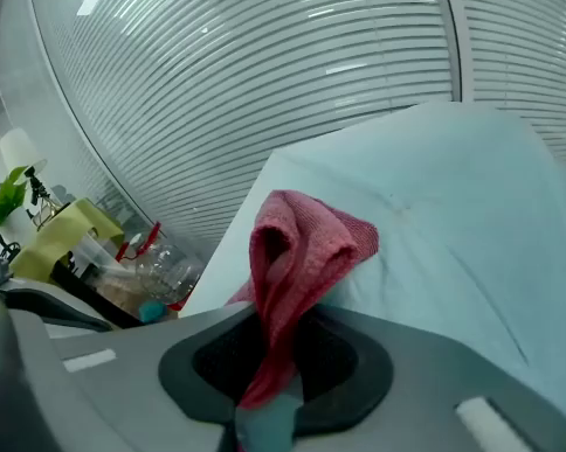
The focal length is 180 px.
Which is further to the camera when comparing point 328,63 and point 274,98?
point 274,98

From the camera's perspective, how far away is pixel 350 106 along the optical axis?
1.026 feet

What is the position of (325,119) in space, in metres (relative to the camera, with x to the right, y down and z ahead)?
(0.096, -0.233, 0.343)

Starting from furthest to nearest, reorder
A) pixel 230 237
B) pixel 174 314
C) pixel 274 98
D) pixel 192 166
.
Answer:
pixel 174 314 > pixel 192 166 > pixel 274 98 > pixel 230 237

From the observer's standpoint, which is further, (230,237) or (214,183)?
(214,183)

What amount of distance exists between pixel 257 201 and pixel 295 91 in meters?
0.262

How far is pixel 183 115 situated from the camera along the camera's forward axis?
1.230 feet

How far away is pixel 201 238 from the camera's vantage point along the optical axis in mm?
751

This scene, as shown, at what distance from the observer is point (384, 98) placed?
285 millimetres

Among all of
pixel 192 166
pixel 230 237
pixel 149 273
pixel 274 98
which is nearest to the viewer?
pixel 230 237

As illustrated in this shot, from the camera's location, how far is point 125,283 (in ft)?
4.192

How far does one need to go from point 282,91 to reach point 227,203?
385 mm

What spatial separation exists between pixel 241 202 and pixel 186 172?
0.679ft

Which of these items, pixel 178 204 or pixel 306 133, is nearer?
pixel 306 133

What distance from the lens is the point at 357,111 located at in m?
0.316

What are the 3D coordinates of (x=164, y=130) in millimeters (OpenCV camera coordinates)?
(-348, -274, 411)

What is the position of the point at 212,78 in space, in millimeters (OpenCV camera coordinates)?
(-161, -332, 305)

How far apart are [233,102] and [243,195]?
27.3cm

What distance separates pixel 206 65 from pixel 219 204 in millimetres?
417

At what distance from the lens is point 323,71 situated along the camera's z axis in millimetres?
272

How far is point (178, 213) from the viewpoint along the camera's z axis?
659 mm

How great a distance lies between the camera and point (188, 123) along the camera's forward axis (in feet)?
1.283

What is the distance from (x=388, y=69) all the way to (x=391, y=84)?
0.032 metres
